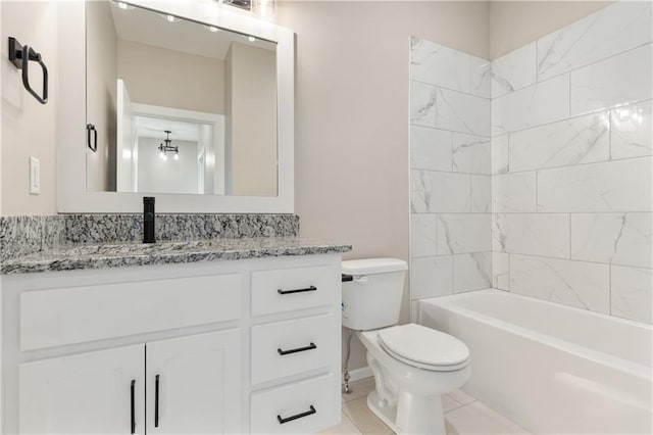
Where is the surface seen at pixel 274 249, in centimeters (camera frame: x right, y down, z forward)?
(-17, 10, 107)

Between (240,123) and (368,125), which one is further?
(368,125)

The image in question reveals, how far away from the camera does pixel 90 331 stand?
828 millimetres

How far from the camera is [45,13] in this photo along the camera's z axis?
1177 millimetres

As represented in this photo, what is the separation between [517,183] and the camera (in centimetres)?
233

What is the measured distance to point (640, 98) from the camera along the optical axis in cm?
174

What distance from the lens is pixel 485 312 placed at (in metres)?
2.27

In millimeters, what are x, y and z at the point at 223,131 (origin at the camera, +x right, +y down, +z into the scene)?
(-502, -422, 1602)

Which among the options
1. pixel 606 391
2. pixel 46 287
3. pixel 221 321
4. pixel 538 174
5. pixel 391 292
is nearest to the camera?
pixel 46 287

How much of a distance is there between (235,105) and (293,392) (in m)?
1.31

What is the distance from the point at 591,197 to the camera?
1.94 metres

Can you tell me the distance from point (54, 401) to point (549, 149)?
8.74ft

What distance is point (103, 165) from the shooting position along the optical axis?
4.52 feet

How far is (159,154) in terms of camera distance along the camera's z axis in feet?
4.82

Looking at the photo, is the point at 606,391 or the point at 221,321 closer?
the point at 221,321

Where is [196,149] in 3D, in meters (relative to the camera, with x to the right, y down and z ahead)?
(-0.61, -0.32, 1.54)

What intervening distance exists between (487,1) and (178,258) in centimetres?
290

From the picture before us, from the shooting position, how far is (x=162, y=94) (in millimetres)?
1475

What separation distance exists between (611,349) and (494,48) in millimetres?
2149

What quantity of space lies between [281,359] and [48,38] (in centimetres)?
144

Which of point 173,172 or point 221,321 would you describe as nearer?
point 221,321

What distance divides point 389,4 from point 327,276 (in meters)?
1.83

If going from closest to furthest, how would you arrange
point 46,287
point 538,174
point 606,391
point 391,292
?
point 46,287 → point 606,391 → point 391,292 → point 538,174
